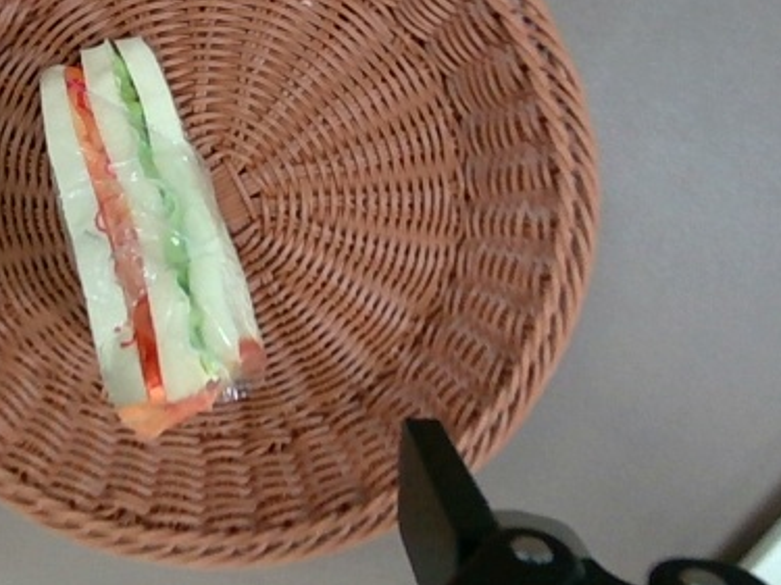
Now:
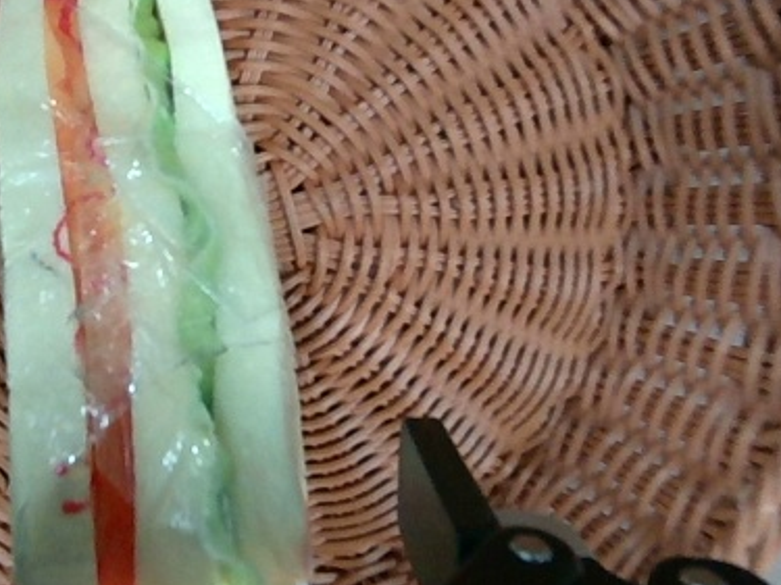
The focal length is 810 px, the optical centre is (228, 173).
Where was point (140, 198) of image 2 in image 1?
[137, 193]
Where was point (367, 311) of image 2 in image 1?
[301, 239]
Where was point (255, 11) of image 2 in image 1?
[194, 68]
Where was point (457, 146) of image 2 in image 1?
[335, 126]
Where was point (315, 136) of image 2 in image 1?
[246, 137]
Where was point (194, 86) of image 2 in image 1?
[159, 125]
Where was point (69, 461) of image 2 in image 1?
[120, 324]
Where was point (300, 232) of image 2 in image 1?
[249, 197]
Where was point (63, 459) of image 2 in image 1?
[117, 324]
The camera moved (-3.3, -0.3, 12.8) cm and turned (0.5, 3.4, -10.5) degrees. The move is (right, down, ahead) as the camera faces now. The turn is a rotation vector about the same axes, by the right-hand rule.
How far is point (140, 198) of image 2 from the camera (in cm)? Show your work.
Match in image 1: (137, 193)
Lens distortion: small
Corrected for the turn = (137, 193) rotated by (-0.5, -3.4, 10.5) degrees = (85, 179)
Shift in x = 85 − 140 = -55 px
Pixels from centre = 85 − 228 = -143 px
Depth = (focal length × move right − pixels from centre × move ahead) ÷ shift = (810 × (-3.3) − (-143) × 12.8) ÷ (-55) = (-2673 − (-1830.4)) ÷ (-55) = -842.6 ÷ (-55) = 15.3 cm
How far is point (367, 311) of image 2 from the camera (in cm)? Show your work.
Match in image 1: (301, 239)
Lens distortion: small
Corrected for the turn = (301, 239) rotated by (-0.5, -3.4, 10.5) degrees = (239, 254)
Shift in x = 239 − 367 = -128 px
Pixels from centre = 239 − 228 = 11 px
Depth = (focal length × move right − pixels from centre × move ahead) ÷ shift = (810 × (-3.3) − 11 × 12.8) ÷ (-128) = (-2673 − 140.8) ÷ (-128) = -2813.8 ÷ (-128) = 22.0 cm
